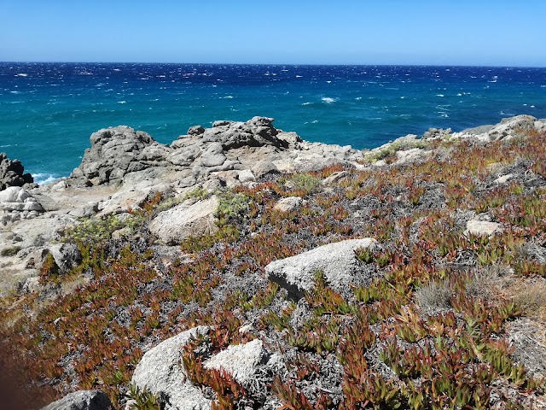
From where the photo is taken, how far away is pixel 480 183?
11.0 m

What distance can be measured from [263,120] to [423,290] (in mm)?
30556

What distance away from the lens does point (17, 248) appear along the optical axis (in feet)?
47.1

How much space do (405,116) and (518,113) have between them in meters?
21.3

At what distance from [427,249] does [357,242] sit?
1406 mm

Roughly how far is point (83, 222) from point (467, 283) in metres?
13.9

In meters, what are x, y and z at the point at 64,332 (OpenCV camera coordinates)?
(-5.01, 3.06, 8.86)

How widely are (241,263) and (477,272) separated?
18.2 ft

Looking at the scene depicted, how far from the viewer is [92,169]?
32.0 metres

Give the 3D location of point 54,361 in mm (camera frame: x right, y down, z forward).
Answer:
(-4607, 3296, 7762)

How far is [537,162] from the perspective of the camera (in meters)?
10.9

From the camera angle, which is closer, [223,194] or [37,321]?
[37,321]

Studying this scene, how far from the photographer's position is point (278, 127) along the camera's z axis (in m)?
59.7

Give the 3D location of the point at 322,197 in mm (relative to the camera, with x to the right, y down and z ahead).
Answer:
(1707, -252, 12828)

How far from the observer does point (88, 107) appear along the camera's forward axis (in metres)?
76.4

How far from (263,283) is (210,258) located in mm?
2345

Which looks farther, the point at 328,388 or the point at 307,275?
the point at 307,275

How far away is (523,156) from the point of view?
12227 mm

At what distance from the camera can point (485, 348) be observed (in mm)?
4645

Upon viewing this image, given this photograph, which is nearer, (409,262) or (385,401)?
(385,401)

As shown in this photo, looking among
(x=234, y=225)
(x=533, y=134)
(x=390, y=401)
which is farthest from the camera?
(x=533, y=134)

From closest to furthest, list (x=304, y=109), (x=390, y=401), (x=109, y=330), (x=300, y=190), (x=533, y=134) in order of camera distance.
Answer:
(x=390, y=401) < (x=109, y=330) < (x=300, y=190) < (x=533, y=134) < (x=304, y=109)

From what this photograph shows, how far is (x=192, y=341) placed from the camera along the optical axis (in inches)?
237
